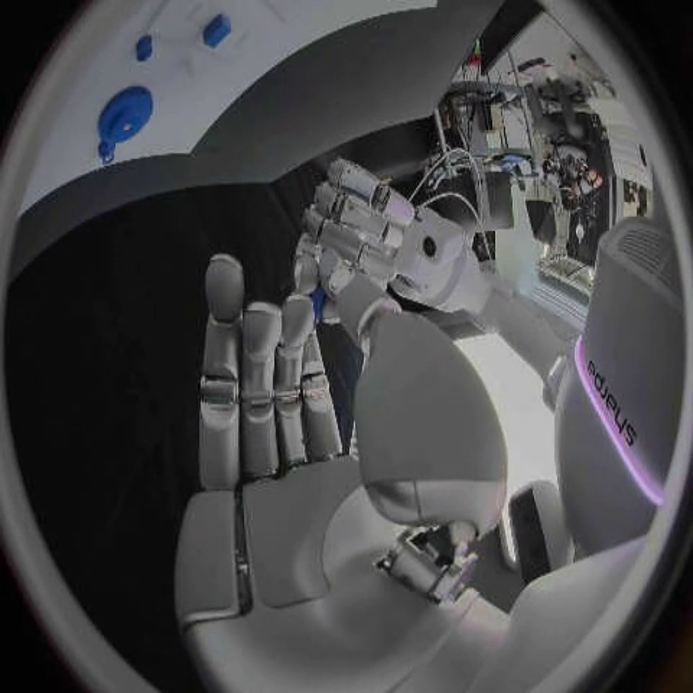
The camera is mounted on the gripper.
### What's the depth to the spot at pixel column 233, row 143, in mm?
260 mm

